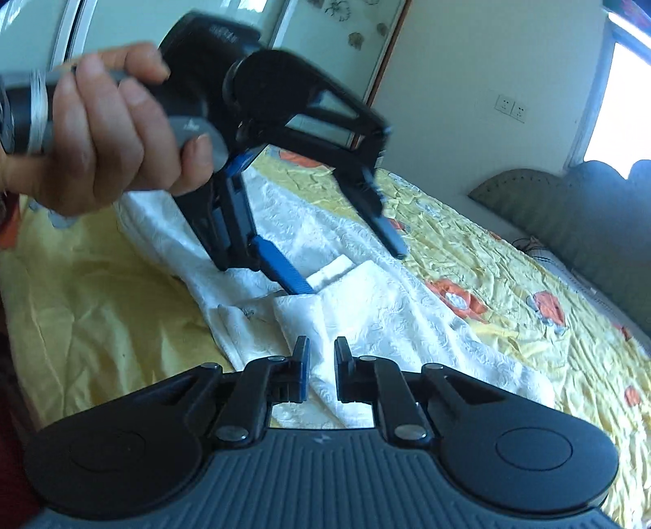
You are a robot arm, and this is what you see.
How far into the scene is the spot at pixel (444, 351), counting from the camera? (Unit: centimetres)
I'd estimate 22.7 cm.
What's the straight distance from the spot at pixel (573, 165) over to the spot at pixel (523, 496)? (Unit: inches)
Approximately 64.2 in.
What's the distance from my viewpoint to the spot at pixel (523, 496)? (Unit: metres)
Somewhere near 0.032 m.
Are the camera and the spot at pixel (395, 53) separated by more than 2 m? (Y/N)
N
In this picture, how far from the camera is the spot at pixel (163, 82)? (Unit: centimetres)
Depth: 10.7 cm.
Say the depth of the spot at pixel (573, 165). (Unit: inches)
The depth is 40.1 in.
